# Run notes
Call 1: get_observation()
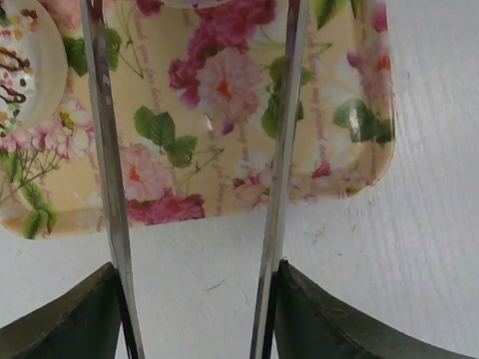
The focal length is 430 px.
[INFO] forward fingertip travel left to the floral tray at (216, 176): 7.5 cm
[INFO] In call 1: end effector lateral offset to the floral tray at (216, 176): 0.9 cm to the right
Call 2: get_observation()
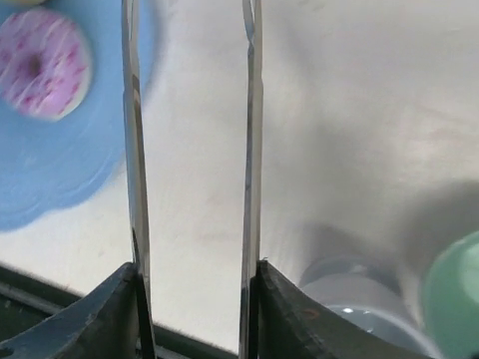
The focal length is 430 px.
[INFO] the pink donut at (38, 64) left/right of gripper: left
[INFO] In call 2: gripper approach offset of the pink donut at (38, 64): 16.3 cm
